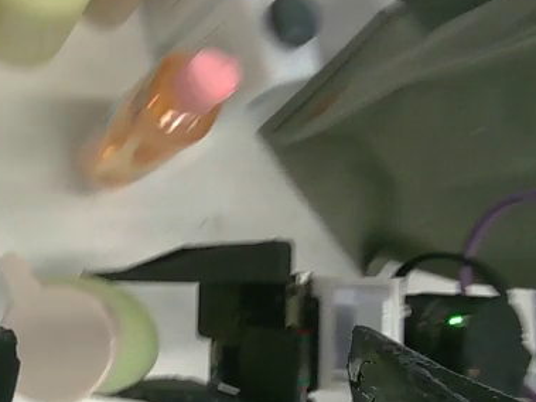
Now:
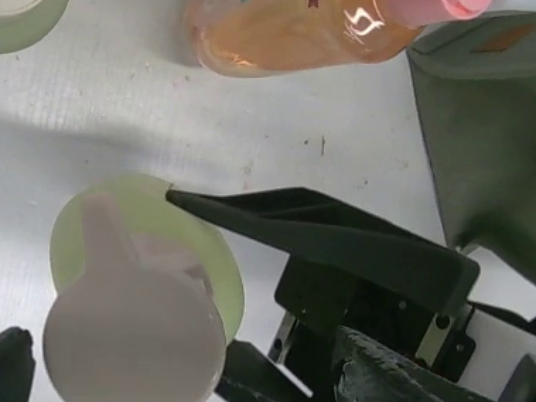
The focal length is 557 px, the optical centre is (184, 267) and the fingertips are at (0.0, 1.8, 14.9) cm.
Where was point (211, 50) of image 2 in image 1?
[95, 175]
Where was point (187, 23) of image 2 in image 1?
[77, 164]
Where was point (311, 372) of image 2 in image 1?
[233, 376]
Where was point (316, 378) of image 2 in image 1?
[237, 378]
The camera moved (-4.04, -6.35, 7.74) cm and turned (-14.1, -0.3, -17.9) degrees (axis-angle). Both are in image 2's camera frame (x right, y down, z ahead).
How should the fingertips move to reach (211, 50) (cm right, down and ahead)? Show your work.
Same point in image 1: (95, 175)
Lens distortion: small
Corrected for the turn = (95, 175) rotated by (14.1, 0.3, 17.9) degrees = (149, 2)
Disparity in x = 149 - 211 = -62 px
Pixels from centre = 149 - 184 = -35 px
Depth = (focal length × move right - pixels from centre × move ahead) / disparity = (557 × (-4.04) - (-35) × 7.74) / (-62) = (-2250.28 - (-270.9)) / (-62) = -1979.38 / (-62) = 31.9 cm
Right of the camera = (x - centre x) × depth / focal length = (211 - 184) × 31.9 / 557 = 1.5 cm
Down from the camera = (y - centre y) × depth / focal length = (50 - 267) × 31.9 / 557 = -12.4 cm
Offset = (right, down, depth) - fingertips = (1.5, -12.4, 31.9) - (0.0, 1.8, 14.9) = (1.5, -14.2, 17.0) cm
Between the fingers? no
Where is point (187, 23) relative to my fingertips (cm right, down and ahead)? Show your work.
Same point in image 1: (77, 164)
Lens distortion: small
Corrected for the turn = (77, 164) rotated by (14.1, 0.3, 17.9) degrees = (133, -16)
Disparity in x = 133 - 187 = -54 px
Pixels from centre = 133 - 184 = -51 px
Depth = (focal length × move right - pixels from centre × move ahead) / disparity = (557 × (-4.04) - (-51) × 7.74) / (-54) = (-2250.28 - (-394.74)) / (-54) = -1855.54 / (-54) = 34.4 cm
Right of the camera = (x - centre x) × depth / focal length = (187 - 184) × 34.4 / 557 = 0.2 cm
Down from the camera = (y - centre y) × depth / focal length = (23 - 267) × 34.4 / 557 = -15.1 cm
Offset = (right, down, depth) - fingertips = (0.2, -15.1, 34.4) - (0.0, 1.8, 14.9) = (0.2, -16.9, 19.5) cm
Between the fingers? no
